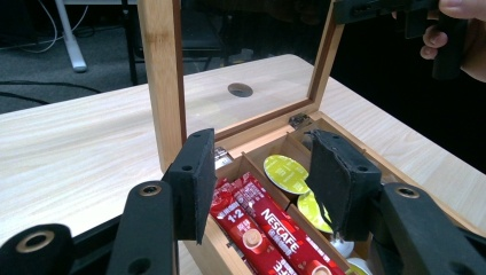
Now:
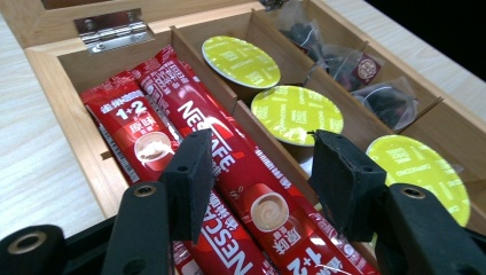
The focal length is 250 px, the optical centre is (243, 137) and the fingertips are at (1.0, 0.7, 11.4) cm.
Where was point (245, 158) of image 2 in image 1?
[303, 244]
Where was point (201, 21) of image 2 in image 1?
[258, 145]
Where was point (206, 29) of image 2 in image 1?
[261, 150]
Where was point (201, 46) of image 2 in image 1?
[262, 166]
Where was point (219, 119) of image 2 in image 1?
[283, 218]
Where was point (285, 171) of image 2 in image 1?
[325, 250]
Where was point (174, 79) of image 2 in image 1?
[256, 194]
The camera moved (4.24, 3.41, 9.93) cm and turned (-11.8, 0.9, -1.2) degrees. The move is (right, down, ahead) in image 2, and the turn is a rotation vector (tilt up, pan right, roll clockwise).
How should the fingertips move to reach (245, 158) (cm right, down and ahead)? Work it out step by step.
Same point in image 1: (303, 244)
Lens distortion: small
Without the rotation = (303, 244) rotated by (11.8, -0.9, 1.2) degrees = (294, 188)
Disparity in x = 294 - 245 = 49 px
Pixels from centre = 294 - 243 = 51 px
Depth = (focal length · move right - pixels from centre · move ahead) / disparity = (250 · 4.24 - 51 · 9.93) / 49 = (1060 - 506.43) / 49 = 553.57 / 49 = 11.3 cm
Right of the camera = (x - centre x) · depth / focal length = (245 - 243) · 11.3 / 250 = 0.1 cm
Down from the camera = (y - centre y) · depth / focal length = (158 - 137) · 11.3 / 250 = 0.9 cm
From the fingertips = (right, down, depth) - fingertips = (0.1, 0.9, 11.3) - (1.0, 0.7, 11.4) = (-0.9, 0.2, -0.1) cm
Is that point where the fingertips would close? yes
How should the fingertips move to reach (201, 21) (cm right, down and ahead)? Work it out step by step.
Same point in image 1: (258, 145)
Lens distortion: small
Without the rotation = (258, 145) rotated by (11.8, -0.9, 1.2) degrees = (255, 93)
Disparity in y = 93 - 21 = 72 px
Pixels from centre = 93 - 137 = -44 px
Depth = (focal length · move down - pixels from centre · move ahead) / disparity = (250 · 3.41 - (-44) · 9.93) / 72 = (852.5 - (-436.92)) / 72 = 1289.42 / 72 = 17.9 cm
Right of the camera = (x - centre x) · depth / focal length = (201 - 243) · 17.9 / 250 = -3.0 cm
Down from the camera = (y - centre y) · depth / focal length = (21 - 137) · 17.9 / 250 = -8.3 cm
From the fingertips = (right, down, depth) - fingertips = (-3.0, -8.3, 17.9) - (1.0, 0.7, 11.4) = (-4.0, -9.0, 6.5) cm
Is that point where the fingertips would close? no
